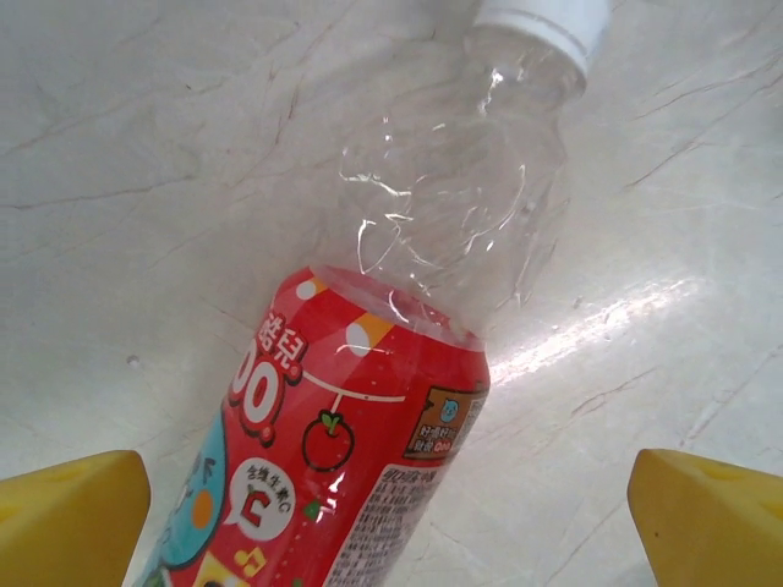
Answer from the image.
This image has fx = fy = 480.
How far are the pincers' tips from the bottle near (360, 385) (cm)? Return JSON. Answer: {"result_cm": 1.8}
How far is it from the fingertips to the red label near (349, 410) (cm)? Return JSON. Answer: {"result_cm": 1.5}
